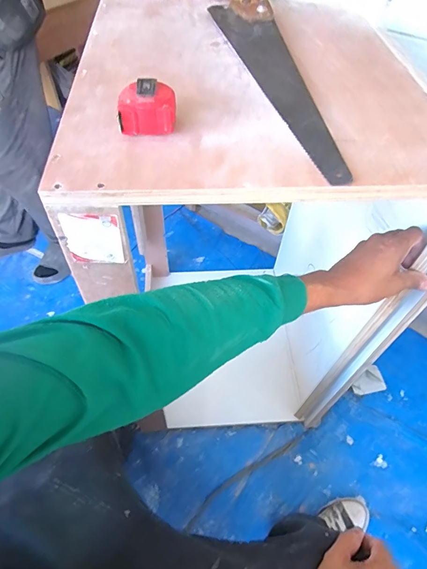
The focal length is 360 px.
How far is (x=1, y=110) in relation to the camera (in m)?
0.883

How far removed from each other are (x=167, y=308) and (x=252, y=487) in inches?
31.82

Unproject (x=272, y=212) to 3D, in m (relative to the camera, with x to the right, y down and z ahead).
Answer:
(0.211, -0.258, 1.300)

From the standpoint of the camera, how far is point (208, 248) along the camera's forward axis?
57.55 inches

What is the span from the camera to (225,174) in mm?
382

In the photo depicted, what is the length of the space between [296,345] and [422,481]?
49.4 cm

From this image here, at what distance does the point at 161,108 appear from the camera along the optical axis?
1.275 feet

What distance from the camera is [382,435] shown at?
41.40 inches

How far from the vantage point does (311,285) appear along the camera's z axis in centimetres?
43.2

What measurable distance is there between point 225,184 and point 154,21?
1.376 feet

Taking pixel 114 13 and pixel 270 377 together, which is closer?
pixel 114 13

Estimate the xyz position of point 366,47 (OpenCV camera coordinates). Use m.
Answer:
(0.241, -0.375, 0.575)

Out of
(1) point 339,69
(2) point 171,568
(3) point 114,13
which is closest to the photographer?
(2) point 171,568

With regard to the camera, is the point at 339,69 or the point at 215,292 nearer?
the point at 215,292

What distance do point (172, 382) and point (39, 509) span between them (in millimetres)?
290

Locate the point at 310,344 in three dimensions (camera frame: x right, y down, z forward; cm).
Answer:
(25.8, 15.9, 96.8)

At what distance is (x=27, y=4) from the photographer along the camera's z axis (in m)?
0.786

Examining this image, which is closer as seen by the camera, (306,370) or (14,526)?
(14,526)

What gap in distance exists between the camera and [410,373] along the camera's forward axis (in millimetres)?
1169

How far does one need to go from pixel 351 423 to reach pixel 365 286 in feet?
2.480

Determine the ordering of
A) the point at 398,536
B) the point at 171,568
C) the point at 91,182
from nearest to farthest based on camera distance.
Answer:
the point at 91,182
the point at 171,568
the point at 398,536

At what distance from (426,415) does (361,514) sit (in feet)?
1.260

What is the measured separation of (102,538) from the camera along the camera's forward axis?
457mm
